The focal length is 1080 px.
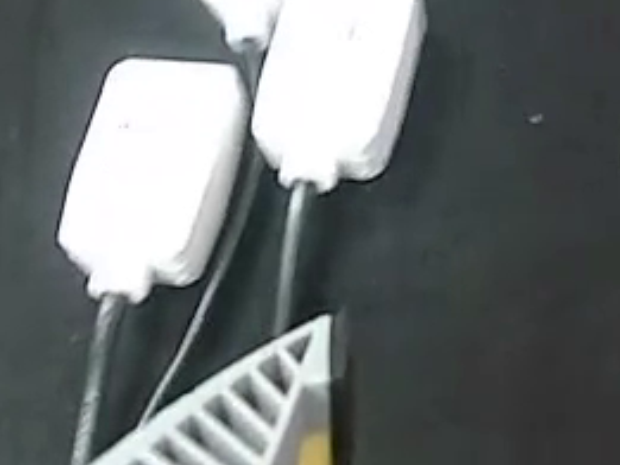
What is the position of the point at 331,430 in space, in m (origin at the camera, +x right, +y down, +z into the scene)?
(0.002, 0.021, 0.117)

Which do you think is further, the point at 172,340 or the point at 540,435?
the point at 172,340

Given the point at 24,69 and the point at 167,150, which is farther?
the point at 24,69

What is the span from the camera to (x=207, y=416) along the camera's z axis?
109 millimetres

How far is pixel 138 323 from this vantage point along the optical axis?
0.24 m

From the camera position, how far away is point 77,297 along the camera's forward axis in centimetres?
24.5

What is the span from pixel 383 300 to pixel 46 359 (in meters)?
0.07

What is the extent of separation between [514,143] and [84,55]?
11.1 centimetres

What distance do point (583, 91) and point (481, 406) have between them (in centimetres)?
7.8

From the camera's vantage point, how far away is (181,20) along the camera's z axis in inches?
10.80

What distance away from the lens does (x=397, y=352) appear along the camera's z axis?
0.741ft

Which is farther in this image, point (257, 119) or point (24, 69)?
point (24, 69)

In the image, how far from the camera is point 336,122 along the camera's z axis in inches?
9.13

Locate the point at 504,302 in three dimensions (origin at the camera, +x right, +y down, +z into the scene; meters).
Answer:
(0.041, 0.015, 0.227)

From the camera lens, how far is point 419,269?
233mm

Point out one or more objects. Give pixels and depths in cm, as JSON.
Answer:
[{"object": "sockets", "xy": [343, 72], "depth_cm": 23.5}]

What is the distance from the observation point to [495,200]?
23.7 cm

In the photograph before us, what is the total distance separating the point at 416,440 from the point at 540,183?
0.06 metres
